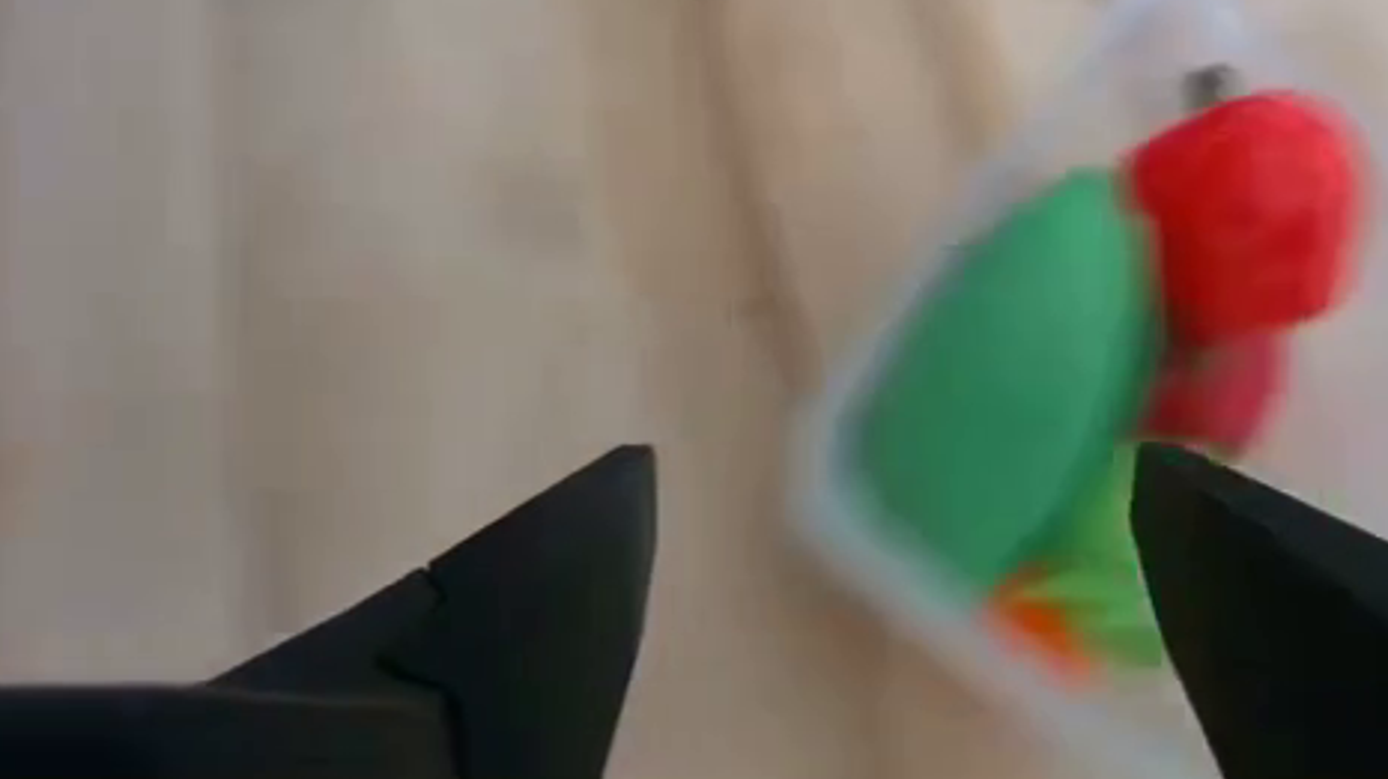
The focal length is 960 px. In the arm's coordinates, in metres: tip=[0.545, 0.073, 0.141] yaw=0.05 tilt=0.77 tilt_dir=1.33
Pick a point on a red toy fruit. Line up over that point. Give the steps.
Red toy fruit: at (1249, 177)
Spot straight below the gripper: (707, 591)
Gap right in the image ≈ 0.107 m
Gap up in the image ≈ 0.087 m
Image right, in the arm's axes = (cos(yaw), sin(yaw)) = (cos(0.05), sin(0.05)) = (0.999, 0.050)
Image up, in the arm's axes = (-sin(yaw), cos(yaw)) = (-0.050, 0.999)
Move = gap right * image right + gap up * image up = 0.107 * (0.999, 0.050) + 0.087 * (-0.050, 0.999) = (0.103, 0.092) m
Goal = tip + move = (0.545, 0.073) + (0.103, 0.092) = (0.648, 0.165) m
Distance to move = sqrt(0.103^2 + 0.092^2) = 0.138 m
Lined up before moving (within 0.02 m)? 0.138 >= 0.02, so no
